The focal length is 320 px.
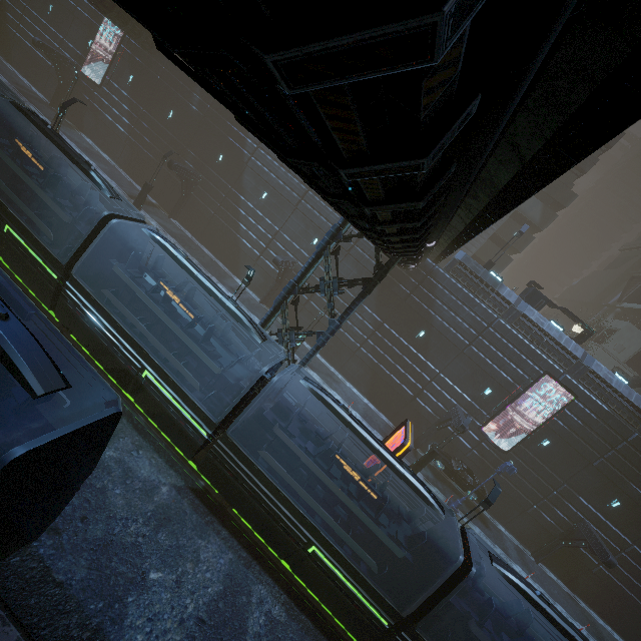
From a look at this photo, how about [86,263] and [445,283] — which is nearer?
[86,263]

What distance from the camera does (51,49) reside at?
96.3 feet

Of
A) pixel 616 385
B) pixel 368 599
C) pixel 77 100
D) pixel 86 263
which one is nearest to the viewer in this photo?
pixel 368 599

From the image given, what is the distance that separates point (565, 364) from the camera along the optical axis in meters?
23.7

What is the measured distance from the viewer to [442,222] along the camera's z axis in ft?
26.1

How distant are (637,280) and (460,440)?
3944 cm

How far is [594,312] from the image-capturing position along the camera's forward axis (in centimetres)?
5012

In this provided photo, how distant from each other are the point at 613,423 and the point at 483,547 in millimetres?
12708

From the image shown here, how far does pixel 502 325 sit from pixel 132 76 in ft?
130

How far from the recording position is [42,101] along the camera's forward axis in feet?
105

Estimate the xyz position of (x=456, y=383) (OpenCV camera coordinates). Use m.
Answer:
(10.80, 4.98, 25.50)

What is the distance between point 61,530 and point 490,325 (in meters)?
26.0

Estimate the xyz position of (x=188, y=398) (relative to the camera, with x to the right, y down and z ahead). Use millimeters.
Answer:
(-4594, 2708, 11180)

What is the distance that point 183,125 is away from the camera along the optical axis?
29484 millimetres

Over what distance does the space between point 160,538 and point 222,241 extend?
80.4 feet

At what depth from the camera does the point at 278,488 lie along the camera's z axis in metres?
10.5

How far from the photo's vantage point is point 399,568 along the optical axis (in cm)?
1162

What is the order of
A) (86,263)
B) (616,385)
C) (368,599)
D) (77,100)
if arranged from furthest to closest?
(616,385), (77,100), (86,263), (368,599)

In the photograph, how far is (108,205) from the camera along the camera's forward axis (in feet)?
77.5

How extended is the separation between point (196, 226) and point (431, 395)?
2590 cm

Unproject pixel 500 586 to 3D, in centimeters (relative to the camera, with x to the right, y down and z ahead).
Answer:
(1058, 1565, 1886)

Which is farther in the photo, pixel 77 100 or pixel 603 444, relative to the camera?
pixel 603 444

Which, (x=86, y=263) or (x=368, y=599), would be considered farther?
(x=86, y=263)
